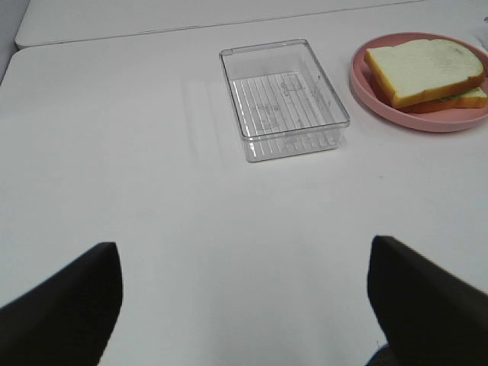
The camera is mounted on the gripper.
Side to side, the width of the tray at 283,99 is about 14 centimetres.
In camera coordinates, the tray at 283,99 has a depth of 55 centimetres.
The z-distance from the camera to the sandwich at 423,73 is 50 centimetres.
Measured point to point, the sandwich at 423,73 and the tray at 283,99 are 19 centimetres apart.
